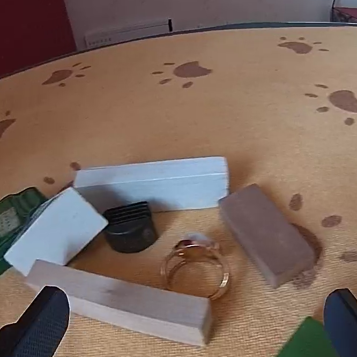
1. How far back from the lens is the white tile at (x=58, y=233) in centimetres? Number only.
16.6
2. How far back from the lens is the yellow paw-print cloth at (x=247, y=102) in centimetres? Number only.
28.5
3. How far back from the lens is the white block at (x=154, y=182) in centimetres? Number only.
18.5
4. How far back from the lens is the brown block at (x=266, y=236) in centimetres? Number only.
17.0
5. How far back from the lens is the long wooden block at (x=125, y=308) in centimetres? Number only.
13.2
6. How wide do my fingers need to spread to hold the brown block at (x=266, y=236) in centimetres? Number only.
3.0
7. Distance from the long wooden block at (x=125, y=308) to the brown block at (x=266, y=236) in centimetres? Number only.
8.1
